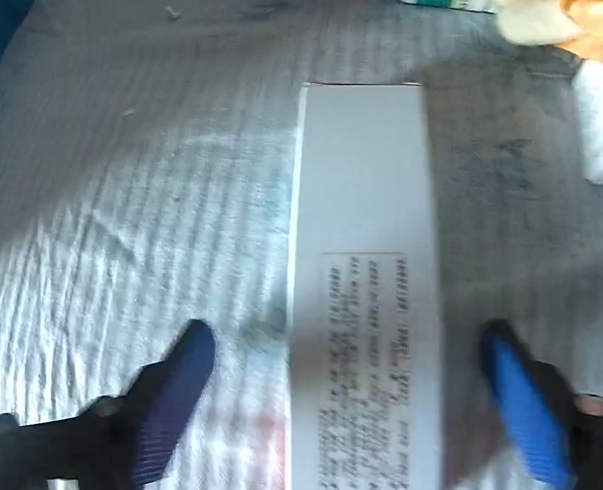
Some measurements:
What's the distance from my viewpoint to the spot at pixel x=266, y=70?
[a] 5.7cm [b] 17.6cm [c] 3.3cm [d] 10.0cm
b

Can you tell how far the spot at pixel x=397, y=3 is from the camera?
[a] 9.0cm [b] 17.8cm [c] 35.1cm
b

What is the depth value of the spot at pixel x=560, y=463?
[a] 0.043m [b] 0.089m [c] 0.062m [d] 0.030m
c

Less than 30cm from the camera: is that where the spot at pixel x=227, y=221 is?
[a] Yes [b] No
a

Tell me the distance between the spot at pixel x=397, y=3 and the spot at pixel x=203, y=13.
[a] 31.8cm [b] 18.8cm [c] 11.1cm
c

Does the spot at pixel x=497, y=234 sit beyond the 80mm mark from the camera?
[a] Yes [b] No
a

